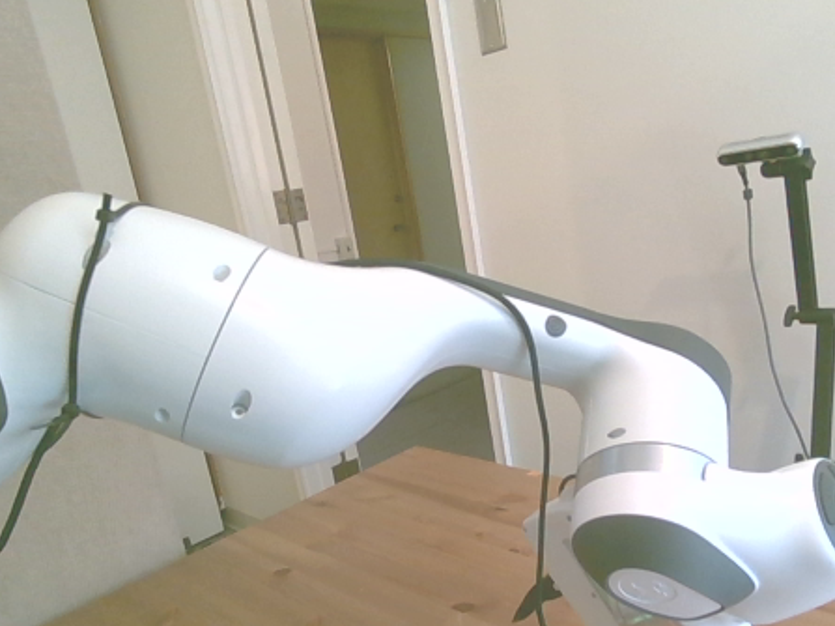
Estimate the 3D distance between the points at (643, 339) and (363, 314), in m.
0.189
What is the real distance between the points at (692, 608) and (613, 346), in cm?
16.3
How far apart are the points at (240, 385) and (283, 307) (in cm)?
4.1
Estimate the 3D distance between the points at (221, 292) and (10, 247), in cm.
8.7
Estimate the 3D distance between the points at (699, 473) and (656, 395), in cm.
5.6
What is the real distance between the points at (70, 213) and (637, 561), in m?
0.324
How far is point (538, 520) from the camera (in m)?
0.591
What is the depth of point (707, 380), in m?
0.469
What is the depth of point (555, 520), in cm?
57.7
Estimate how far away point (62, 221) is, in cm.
32.6
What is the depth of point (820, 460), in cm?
43.8
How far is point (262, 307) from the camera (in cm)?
34.1
